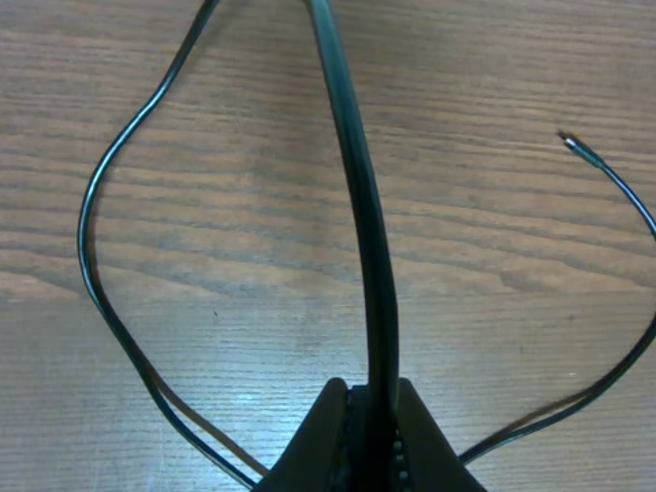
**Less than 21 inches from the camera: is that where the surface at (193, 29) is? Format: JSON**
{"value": true}

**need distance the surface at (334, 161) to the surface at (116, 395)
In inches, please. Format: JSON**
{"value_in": 7.0}

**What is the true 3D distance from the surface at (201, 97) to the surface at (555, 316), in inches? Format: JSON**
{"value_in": 9.8}

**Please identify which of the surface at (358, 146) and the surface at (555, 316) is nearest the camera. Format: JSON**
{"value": "surface at (358, 146)"}

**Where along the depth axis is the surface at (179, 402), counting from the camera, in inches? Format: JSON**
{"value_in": 10.1}

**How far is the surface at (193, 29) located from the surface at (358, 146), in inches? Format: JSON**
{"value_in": 8.2}

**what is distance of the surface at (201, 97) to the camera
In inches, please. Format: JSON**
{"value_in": 10.1}

